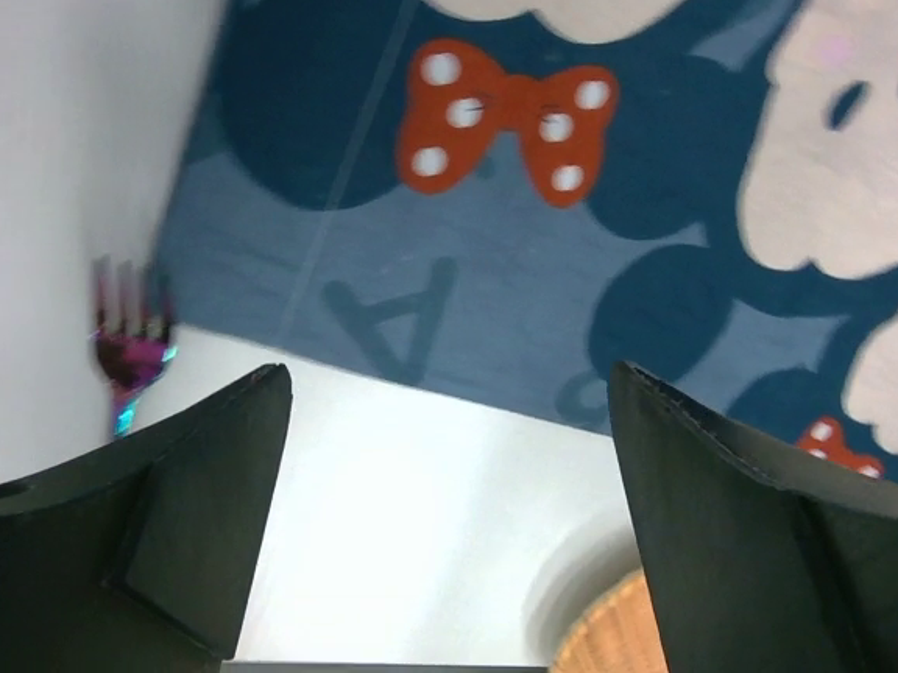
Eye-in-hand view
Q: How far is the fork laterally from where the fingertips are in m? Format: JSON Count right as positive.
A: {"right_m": -0.112}
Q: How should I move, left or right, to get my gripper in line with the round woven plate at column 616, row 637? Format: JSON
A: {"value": "right"}
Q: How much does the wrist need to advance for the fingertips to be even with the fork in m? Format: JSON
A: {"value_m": 0.044}
